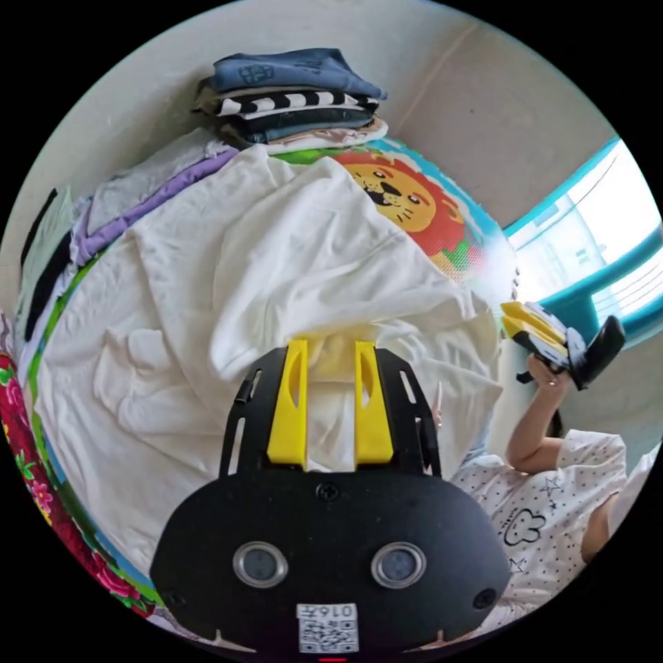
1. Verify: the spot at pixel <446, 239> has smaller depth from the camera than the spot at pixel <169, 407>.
no
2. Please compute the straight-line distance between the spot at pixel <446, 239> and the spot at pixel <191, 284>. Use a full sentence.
Taking depth into account, the spot at pixel <446, 239> and the spot at pixel <191, 284> are 478 mm apart.
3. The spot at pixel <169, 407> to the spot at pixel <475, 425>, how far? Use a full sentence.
Taking depth into account, the spot at pixel <169, 407> and the spot at pixel <475, 425> are 414 mm apart.
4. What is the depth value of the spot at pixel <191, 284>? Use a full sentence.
The camera is separated from the spot at pixel <191, 284> by 207 mm.
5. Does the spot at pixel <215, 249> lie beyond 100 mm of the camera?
yes
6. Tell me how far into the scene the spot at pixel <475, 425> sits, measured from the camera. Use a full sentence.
The z-distance from the camera to the spot at pixel <475, 425> is 246 mm.
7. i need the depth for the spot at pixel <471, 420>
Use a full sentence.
From the lens, the spot at pixel <471, 420> is about 245 mm away.
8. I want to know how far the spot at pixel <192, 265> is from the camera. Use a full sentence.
By my estimate, the spot at pixel <192, 265> is 215 mm from the camera.
